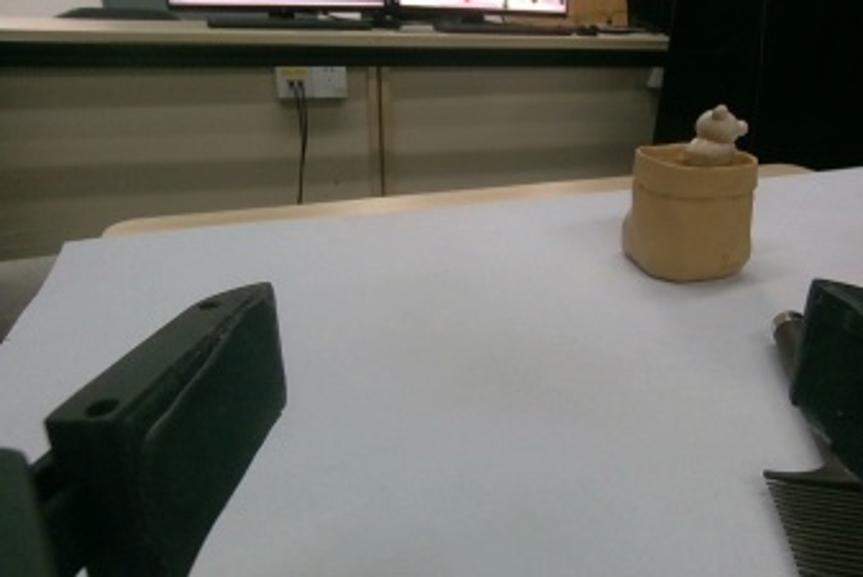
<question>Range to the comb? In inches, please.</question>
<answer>7.8 inches from the camera.</answer>
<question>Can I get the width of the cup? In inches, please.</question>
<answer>I'd put it at 3.0 inches.</answer>
